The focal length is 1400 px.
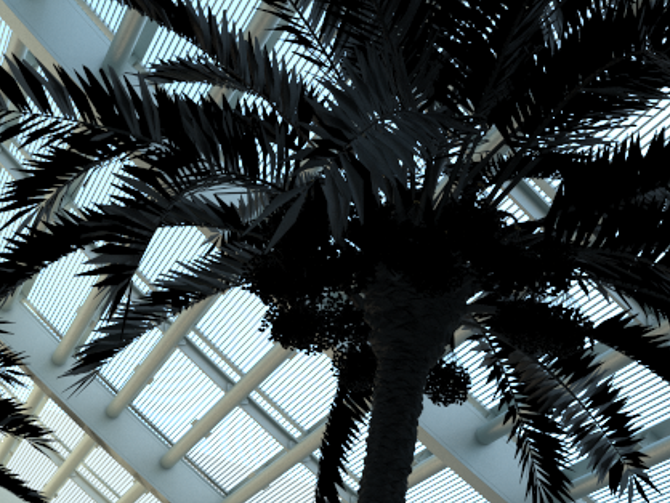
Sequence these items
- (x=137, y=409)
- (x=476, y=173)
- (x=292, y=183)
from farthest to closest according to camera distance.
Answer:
(x=137, y=409)
(x=476, y=173)
(x=292, y=183)

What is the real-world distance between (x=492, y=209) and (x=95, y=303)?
33.4ft

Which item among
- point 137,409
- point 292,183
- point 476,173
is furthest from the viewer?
point 137,409

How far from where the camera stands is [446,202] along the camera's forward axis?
23.1ft

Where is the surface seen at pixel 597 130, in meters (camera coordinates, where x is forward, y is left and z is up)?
(6.81, -1.24, 0.56)

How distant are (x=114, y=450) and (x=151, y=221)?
1313 cm

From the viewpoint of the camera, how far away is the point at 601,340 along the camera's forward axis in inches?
295

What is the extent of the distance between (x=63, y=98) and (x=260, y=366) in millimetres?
8422

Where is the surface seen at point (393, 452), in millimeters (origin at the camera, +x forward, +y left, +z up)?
(6629, -277, -950)

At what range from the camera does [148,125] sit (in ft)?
22.7

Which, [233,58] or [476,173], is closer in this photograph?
[233,58]

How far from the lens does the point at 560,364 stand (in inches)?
317

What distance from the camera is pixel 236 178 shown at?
633cm

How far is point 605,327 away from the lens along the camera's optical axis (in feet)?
23.9

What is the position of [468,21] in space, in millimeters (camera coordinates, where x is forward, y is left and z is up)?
(6391, -590, 979)

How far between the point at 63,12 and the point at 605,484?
6493mm

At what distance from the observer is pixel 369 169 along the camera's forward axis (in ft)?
17.1

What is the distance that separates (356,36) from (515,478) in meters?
7.68

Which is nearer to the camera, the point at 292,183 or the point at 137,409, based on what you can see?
the point at 292,183

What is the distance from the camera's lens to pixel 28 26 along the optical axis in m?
13.2

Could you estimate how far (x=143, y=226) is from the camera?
5521 millimetres

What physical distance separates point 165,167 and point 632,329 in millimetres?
2777
